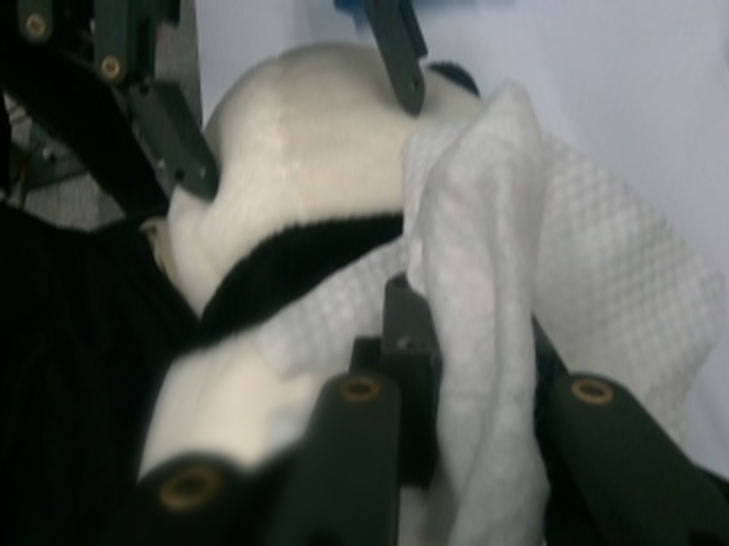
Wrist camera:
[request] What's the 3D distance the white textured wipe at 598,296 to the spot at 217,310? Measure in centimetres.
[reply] 10.6 cm
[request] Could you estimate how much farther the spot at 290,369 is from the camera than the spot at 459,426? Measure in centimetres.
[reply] 2.9 cm
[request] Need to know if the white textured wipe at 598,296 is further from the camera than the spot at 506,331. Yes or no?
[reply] yes
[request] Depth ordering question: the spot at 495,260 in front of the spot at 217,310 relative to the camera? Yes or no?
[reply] yes
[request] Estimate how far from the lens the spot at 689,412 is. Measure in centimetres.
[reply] 19.3 cm
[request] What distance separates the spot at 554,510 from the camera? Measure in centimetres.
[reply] 6.6 cm
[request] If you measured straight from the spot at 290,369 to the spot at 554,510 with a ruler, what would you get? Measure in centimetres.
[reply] 6.0 cm
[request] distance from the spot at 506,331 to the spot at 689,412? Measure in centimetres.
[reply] 16.6 cm
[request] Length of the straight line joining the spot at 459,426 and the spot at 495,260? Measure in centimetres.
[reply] 2.9 cm
